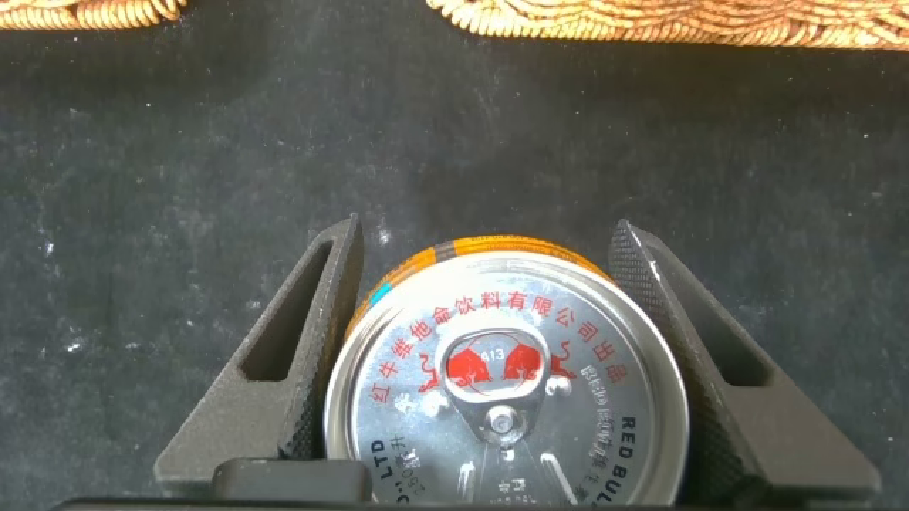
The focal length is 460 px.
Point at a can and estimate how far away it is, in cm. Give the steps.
Pixel: (506, 398)
Opposite edges: (334, 370), (678, 370)
Size in pixels = 678 − 334 = 344 px
Physical size ≈ 6.1 cm
Distance from the camera = focal length × physical size / size in pixels = 460 × 6.1 / 344 = 8.2 cm
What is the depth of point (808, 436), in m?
0.071
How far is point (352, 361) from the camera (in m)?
0.083
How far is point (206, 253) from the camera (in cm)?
16.3
